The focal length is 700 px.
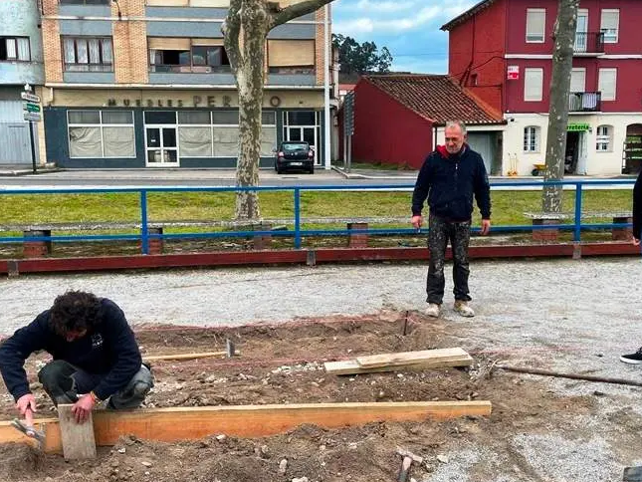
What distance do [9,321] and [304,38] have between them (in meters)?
30.1

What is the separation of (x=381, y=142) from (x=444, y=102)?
443cm

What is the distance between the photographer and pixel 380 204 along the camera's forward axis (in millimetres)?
15000

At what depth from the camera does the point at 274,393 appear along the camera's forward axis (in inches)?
186

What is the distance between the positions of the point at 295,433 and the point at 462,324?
3049mm

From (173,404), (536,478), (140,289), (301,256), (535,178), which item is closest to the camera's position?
(536,478)

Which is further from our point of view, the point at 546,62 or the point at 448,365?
the point at 546,62

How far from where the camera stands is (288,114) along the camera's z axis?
35775mm

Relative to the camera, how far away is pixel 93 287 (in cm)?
886

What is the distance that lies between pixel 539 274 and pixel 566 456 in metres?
5.89

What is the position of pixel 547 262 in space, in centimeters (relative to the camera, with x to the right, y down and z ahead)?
(341, 32, 1034)

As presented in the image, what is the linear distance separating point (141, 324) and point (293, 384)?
8.17ft

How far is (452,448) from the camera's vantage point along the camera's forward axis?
3.88m

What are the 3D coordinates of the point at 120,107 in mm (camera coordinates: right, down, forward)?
(-9932, -6648, 35082)

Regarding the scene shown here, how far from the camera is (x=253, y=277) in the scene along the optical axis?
9.43 meters

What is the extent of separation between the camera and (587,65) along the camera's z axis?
36.3 m

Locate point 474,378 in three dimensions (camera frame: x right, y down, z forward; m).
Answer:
(1.10, 0.99, 4.96)

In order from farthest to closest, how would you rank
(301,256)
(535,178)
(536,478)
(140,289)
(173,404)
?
(535,178) > (301,256) > (140,289) > (173,404) > (536,478)

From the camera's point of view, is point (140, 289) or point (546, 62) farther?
point (546, 62)

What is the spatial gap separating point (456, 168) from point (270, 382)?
10.1ft

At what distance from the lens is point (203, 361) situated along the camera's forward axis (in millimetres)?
5574

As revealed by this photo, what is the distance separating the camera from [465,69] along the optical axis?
40047mm

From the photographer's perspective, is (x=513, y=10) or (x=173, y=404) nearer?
(x=173, y=404)
